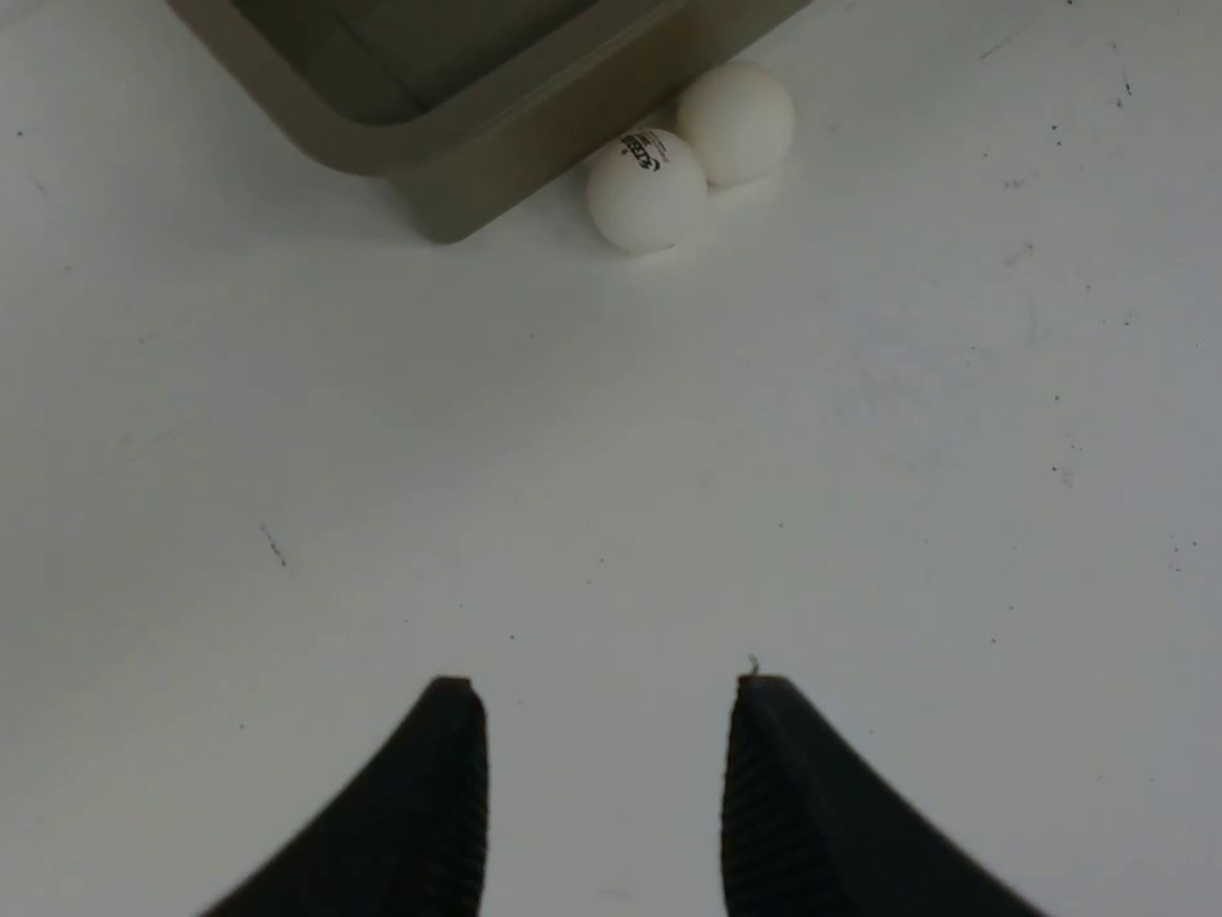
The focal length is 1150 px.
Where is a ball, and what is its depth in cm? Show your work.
Position in the image: (735, 112)
Endpoints: (709, 72), (770, 170)
Span in the image = √((770 - 709)² + (170 - 72)²) = 115 px
Actual span ≈ 3.9 cm
Depth = focal length · actual span / span in the image = 1150 · 3.9 / 115 = 39.0 cm
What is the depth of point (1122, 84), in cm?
41.8
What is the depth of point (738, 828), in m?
0.108
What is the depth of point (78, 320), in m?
0.403
